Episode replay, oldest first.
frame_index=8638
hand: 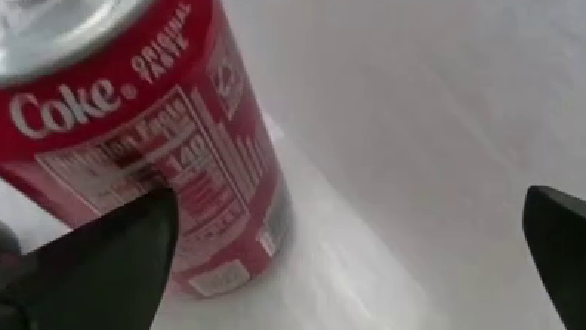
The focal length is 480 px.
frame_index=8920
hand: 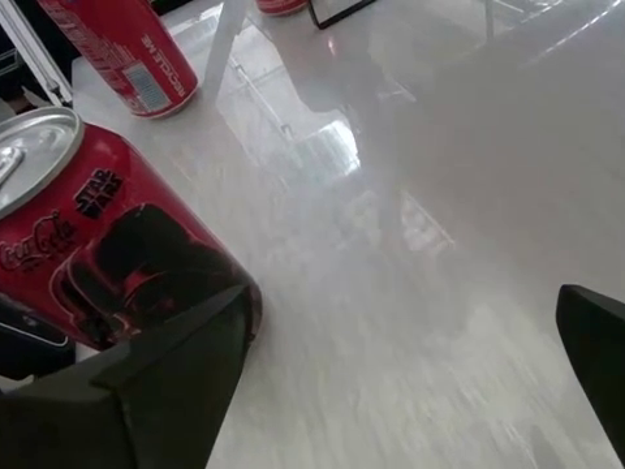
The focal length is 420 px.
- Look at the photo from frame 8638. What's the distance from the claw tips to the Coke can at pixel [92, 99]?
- 6.1 centimetres.
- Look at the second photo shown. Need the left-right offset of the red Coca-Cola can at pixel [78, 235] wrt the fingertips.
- Left: 9.6 centimetres.
